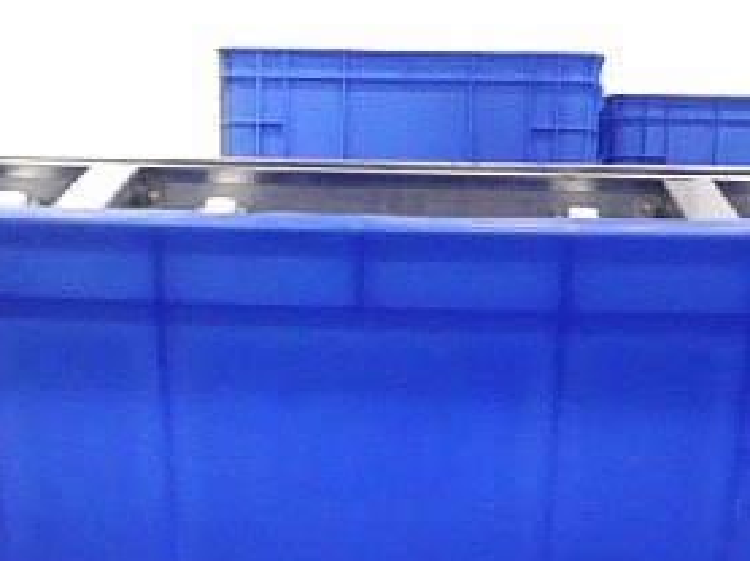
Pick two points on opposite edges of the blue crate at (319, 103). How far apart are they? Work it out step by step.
True size: about 42.4 cm
Edge pixels: (221, 102), (596, 109)
Size in the image = sqrt((596 - 221)^2 + (109 - 102)^2) = 375 px
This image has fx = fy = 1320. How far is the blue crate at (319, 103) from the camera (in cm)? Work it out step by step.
Distance = focal length * true size / size in the image = 1320 * 42.4 / 375 = 149.2 cm
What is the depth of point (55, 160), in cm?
115.1
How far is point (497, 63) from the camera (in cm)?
149.5
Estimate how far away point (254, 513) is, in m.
0.491
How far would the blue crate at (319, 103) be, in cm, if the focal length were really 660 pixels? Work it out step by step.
Distance = focal length * true size / size in the image = 660 * 42.4 / 375 = 74.6 cm
